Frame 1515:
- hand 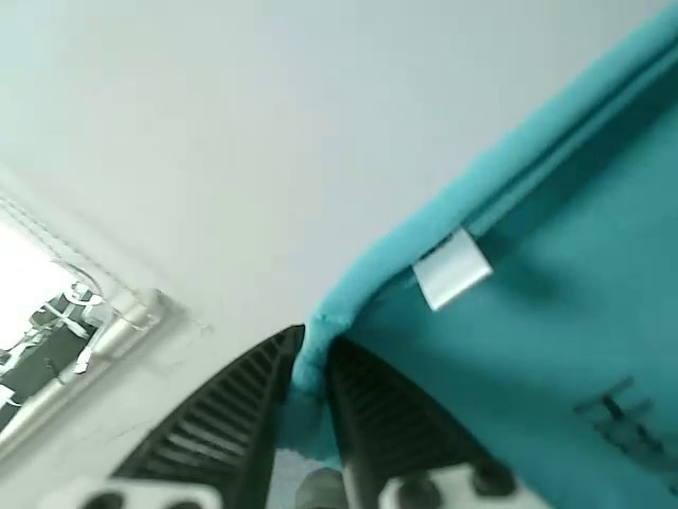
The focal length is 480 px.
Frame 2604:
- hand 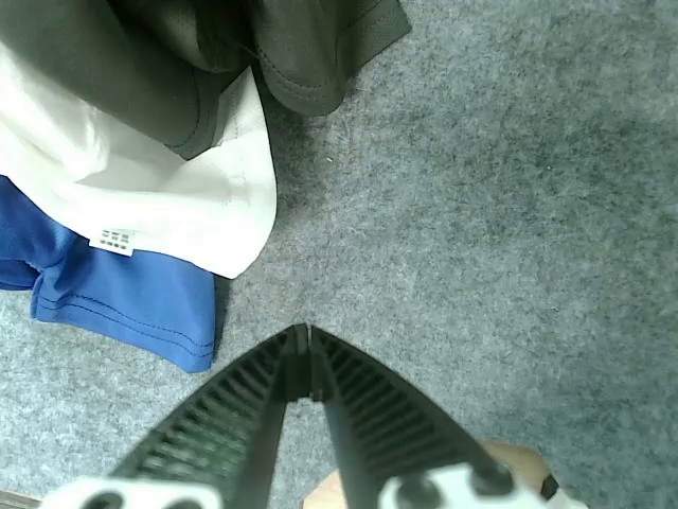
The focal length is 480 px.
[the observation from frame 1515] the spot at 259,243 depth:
60 centimetres
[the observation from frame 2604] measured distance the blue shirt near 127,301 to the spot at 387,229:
14 centimetres
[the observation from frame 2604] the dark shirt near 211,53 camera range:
16 centimetres
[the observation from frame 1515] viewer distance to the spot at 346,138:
55 centimetres
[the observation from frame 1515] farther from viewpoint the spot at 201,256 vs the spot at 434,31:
the spot at 201,256
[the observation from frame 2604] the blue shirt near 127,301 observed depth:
25 centimetres
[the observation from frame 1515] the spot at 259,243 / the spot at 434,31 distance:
31 centimetres
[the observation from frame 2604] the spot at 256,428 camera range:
9 centimetres
